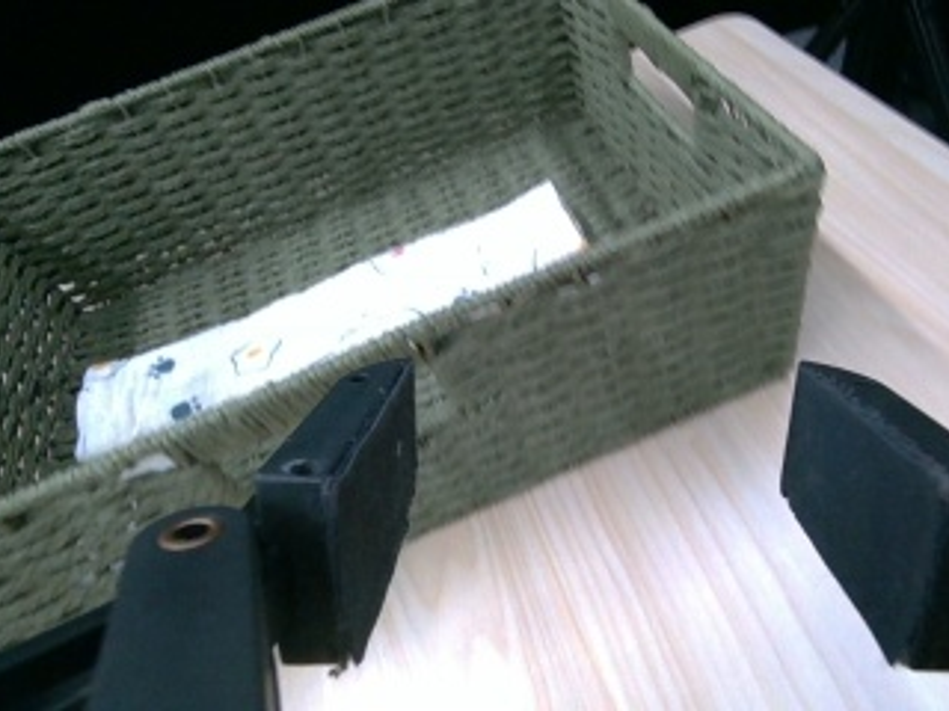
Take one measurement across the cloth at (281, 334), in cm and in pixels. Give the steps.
Real span ≈ 27.6 cm
Opposite edges: (77, 419), (568, 217)
Span in the image = √((568 - 77)² + (419 - 217)²) = 531 px
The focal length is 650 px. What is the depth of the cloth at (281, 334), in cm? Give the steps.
Depth = focal length · real span / span in the image = 650 · 27.6 / 531 = 33.8 cm
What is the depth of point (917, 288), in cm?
32.9
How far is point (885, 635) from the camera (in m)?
0.077
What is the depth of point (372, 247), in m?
0.417
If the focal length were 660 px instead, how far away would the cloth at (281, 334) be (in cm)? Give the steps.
Depth = focal length · real span / span in the image = 660 · 27.6 / 531 = 34.3 cm
